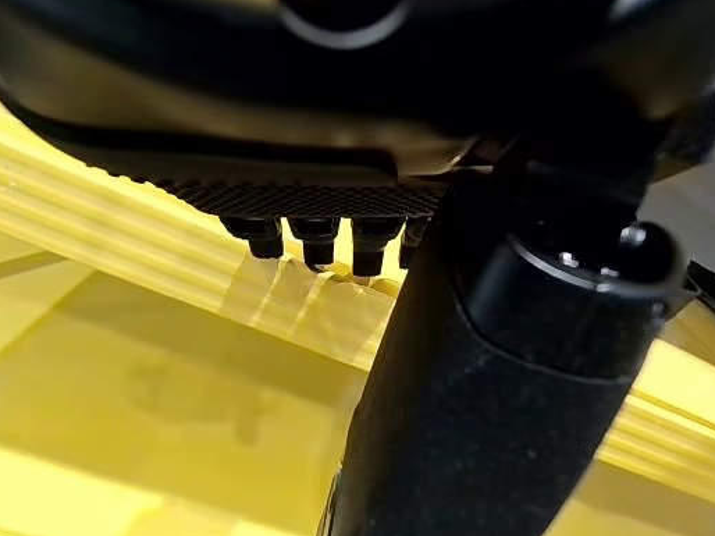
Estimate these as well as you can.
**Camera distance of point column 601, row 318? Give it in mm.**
61 millimeters.

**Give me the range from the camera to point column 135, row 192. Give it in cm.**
15.2 centimeters.

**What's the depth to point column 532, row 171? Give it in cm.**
6.1 centimeters.

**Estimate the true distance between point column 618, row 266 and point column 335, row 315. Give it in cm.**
13.2 centimeters.

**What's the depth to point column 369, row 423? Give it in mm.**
87 millimeters.

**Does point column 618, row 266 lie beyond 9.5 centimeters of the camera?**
No.

